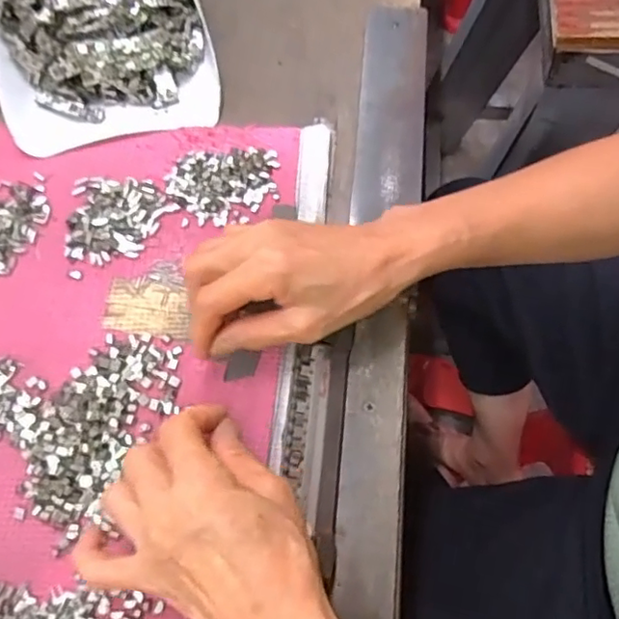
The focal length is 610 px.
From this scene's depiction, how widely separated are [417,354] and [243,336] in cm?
76.6

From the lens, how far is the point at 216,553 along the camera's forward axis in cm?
29.1

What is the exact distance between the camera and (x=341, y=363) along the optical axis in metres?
0.376

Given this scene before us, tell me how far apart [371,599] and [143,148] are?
340mm

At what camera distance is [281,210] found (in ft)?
1.387

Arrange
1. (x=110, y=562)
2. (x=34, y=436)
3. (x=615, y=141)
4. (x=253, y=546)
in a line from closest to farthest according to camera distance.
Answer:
(x=253, y=546) → (x=110, y=562) → (x=615, y=141) → (x=34, y=436)

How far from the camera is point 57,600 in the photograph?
1.175ft

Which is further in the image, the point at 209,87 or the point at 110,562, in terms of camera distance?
the point at 209,87

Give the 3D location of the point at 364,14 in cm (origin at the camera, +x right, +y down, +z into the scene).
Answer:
(4.6, -23.9, 48.2)

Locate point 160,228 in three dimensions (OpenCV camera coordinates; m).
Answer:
(-0.099, -0.056, 0.431)

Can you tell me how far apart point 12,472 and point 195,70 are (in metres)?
0.310

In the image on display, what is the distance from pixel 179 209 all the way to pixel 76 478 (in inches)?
7.11

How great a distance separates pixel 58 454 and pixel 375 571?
0.196 m

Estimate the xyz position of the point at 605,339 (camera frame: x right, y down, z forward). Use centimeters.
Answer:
(27.8, 2.8, 53.9)

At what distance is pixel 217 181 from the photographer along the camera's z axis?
43.2cm

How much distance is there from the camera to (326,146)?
1.450 feet

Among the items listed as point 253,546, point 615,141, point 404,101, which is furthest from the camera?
point 404,101

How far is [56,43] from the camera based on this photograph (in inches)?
18.11

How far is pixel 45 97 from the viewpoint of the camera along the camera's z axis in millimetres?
474

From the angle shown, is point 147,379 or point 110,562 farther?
point 147,379

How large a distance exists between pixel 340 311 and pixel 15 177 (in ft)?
0.891

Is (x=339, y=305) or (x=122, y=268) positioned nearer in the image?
(x=339, y=305)

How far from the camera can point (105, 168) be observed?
454 mm
